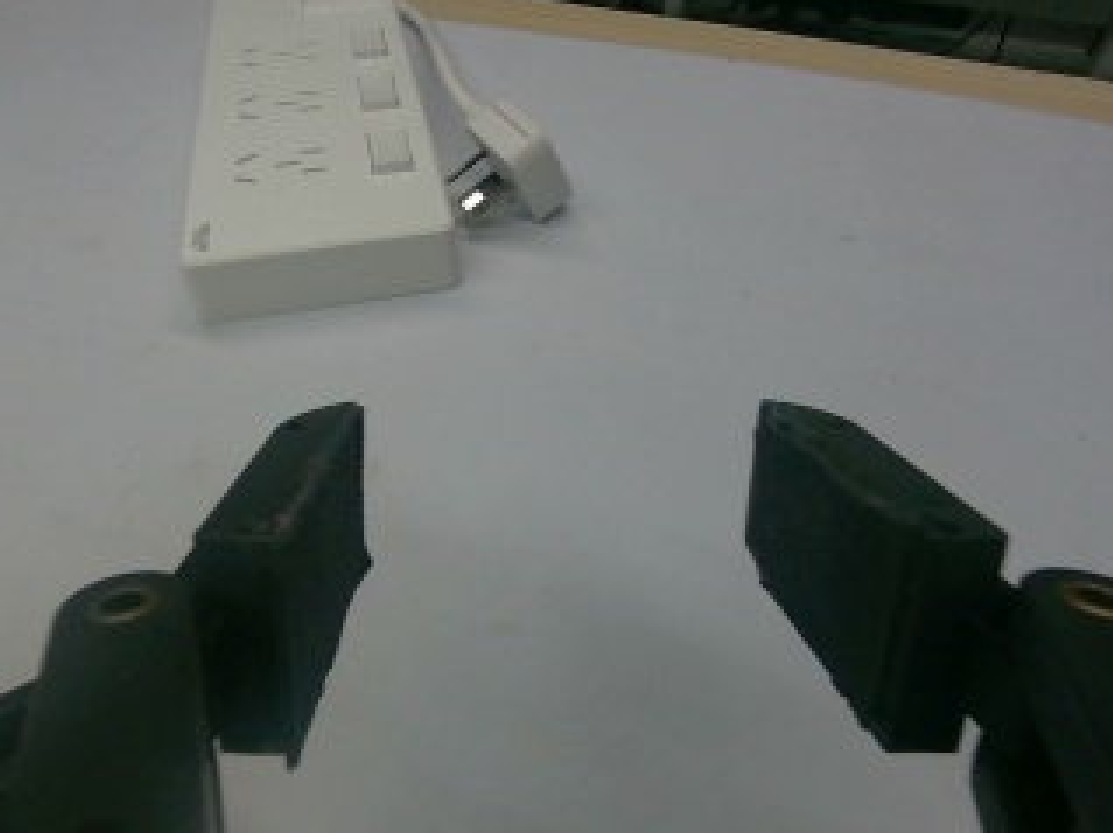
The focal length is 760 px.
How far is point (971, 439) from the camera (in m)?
0.208
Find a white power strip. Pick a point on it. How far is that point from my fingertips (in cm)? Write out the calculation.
Where the fingertips would meet: at (548, 456), depth ~ 11.2 cm
White power strip: at (316, 204), depth ~ 24.7 cm
Ahead = object depth - fingertip depth = 24.7 - 11.2 = 13.5 cm
Right of the fingertips ~ -6.5 cm
Down from the fingertips ~ -7.4 cm
Total distance = sqrt(ahead**2 + right**2 + down**2) = sqrt(13.5**2 + (-6.5)**2 + (-7.4)**2) = 16.7 cm
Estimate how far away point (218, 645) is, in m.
0.070
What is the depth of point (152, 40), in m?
0.394
